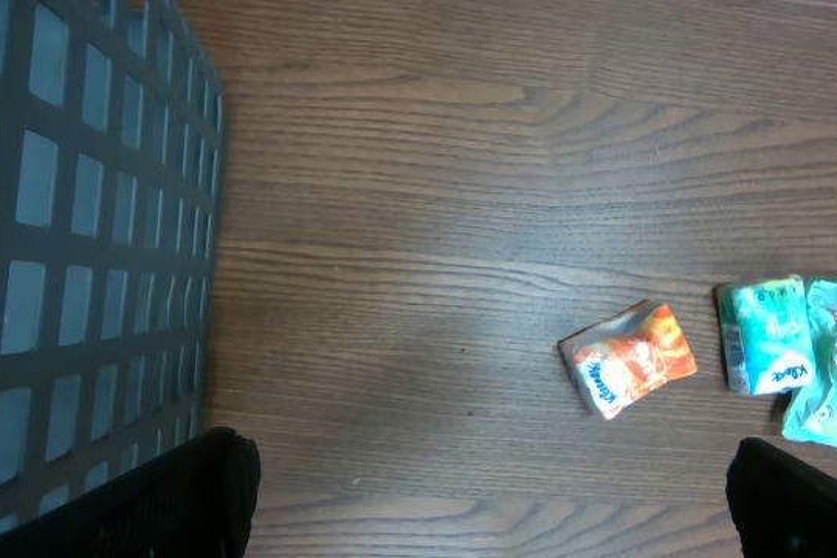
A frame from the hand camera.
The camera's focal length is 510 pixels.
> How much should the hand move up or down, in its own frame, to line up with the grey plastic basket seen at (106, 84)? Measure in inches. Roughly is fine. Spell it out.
Two inches up
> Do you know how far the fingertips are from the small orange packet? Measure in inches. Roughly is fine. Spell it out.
Nine inches
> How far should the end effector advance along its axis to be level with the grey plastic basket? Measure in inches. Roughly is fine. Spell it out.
Five inches
